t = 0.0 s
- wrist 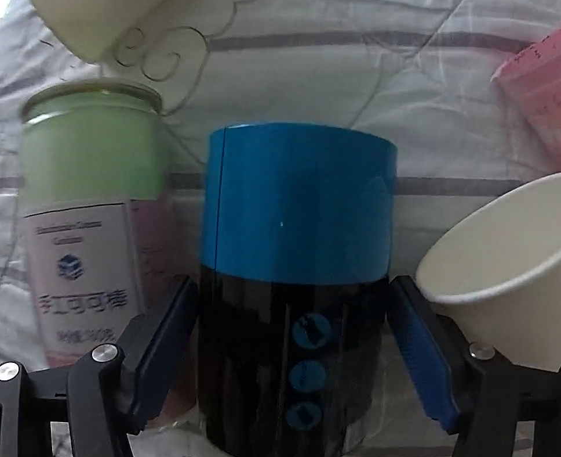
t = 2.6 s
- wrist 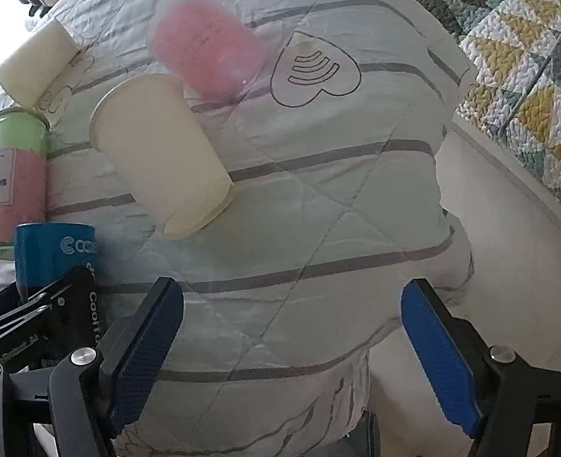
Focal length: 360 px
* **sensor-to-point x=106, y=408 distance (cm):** 7
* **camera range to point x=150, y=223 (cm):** 25
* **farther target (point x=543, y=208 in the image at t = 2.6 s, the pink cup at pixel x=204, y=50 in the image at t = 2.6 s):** point x=543, y=208 in the image at t = 2.6 s
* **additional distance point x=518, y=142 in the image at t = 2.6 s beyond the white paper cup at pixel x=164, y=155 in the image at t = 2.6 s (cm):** 37
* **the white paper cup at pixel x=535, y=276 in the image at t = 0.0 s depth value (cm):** 7
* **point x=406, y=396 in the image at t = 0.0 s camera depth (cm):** 14
